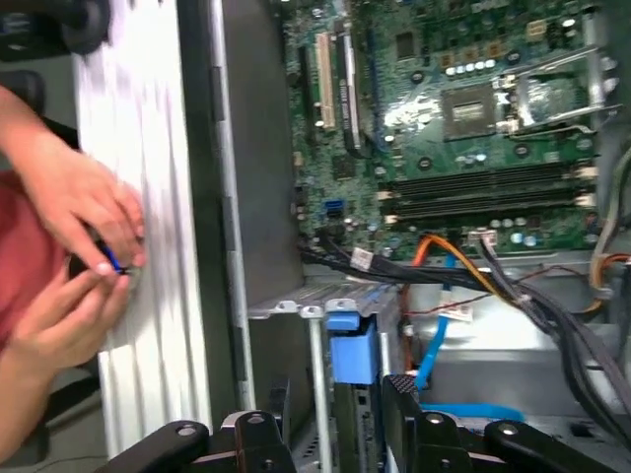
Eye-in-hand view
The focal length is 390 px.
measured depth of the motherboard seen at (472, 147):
32.1 cm
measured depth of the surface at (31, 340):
40.2 cm
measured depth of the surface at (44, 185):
43.1 cm
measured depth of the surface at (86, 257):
41.4 cm
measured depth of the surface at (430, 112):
33.1 cm
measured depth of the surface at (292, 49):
37.1 cm
